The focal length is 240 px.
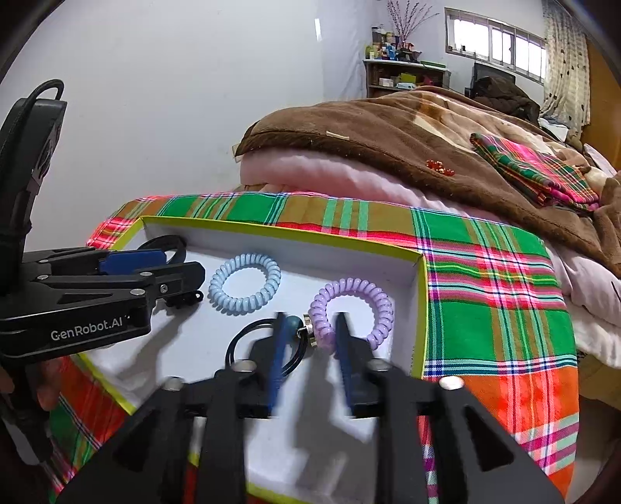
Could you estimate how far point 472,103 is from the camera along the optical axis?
0.96m

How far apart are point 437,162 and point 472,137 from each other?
244 millimetres

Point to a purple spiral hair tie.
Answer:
(351, 312)

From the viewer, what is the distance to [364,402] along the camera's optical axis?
66 millimetres

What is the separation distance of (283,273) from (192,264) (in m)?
0.07

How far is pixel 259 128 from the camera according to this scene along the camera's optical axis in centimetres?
41.2

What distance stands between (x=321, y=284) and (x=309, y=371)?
0.06 meters

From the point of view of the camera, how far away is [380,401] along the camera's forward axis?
6.6 cm

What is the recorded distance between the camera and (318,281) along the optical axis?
0.17 m

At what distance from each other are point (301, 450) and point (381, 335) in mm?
81

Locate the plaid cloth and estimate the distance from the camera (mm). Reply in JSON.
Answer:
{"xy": [485, 271], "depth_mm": 159}

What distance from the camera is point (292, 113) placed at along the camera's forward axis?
0.41 meters

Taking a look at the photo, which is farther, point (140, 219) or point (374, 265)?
point (140, 219)

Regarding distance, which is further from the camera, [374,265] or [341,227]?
[341,227]

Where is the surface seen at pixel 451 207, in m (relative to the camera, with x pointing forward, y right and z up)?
(0.291, 0.203, 0.075)

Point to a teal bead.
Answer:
[293,322]

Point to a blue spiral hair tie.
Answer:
(245, 287)

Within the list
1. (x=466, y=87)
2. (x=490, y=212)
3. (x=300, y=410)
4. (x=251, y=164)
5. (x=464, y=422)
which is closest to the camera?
(x=464, y=422)

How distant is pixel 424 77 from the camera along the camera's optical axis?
1421 millimetres

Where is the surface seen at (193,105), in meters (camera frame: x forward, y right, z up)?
(0.753, -0.476, 0.640)

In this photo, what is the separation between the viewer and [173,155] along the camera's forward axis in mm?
795
